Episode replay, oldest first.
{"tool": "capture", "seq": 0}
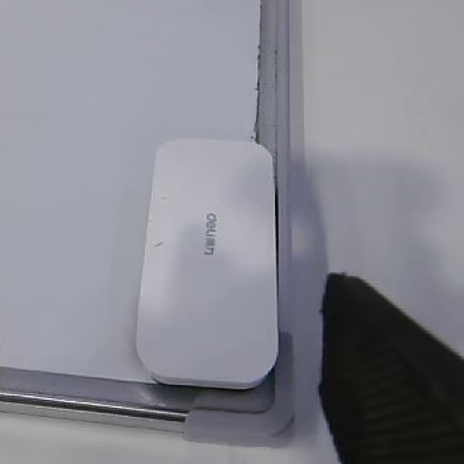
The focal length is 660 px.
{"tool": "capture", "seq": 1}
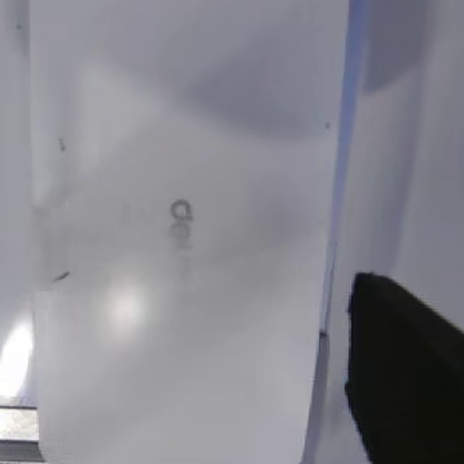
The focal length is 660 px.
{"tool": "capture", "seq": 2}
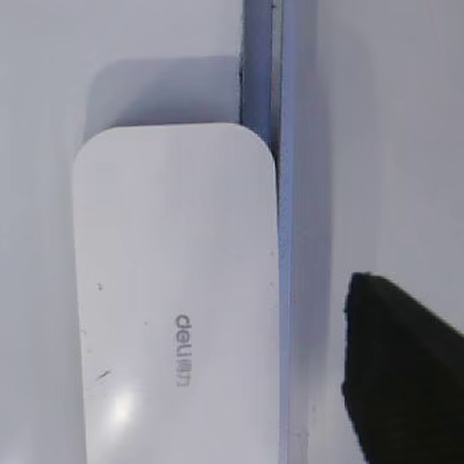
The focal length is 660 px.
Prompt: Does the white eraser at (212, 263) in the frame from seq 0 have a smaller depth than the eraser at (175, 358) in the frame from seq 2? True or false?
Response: false

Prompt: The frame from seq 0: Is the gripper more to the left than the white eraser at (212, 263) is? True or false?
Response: true

